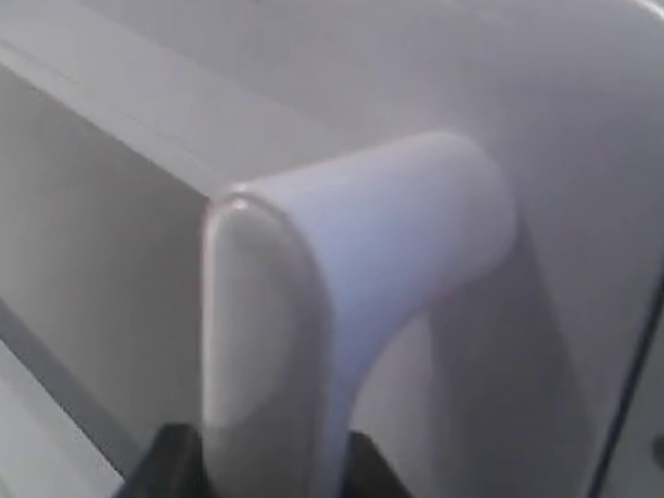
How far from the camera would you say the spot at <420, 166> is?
Approximately 3.4 inches.

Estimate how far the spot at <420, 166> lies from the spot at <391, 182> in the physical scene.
The distance is about 0.2 inches.

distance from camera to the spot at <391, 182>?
3.3 inches or so.

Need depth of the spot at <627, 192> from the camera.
The depth is 3.3 inches.

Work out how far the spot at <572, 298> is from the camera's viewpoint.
3.6 inches from the camera.

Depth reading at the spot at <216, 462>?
Maybe 3.9 inches.

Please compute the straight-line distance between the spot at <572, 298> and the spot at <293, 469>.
Somewhere around 1.4 inches.

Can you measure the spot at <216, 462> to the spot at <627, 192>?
Roughly 2.1 inches.

